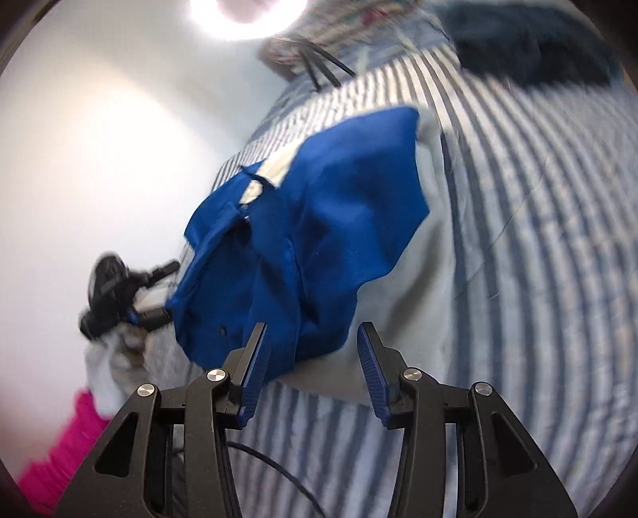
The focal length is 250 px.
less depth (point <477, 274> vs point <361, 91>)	Point <477, 274>
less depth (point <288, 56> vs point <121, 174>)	Point <121, 174>
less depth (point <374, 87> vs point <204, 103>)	Point <374, 87>
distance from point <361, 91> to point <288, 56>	30.2in
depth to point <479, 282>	5.4in
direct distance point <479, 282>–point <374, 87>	16.0in
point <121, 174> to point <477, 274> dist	28.8in
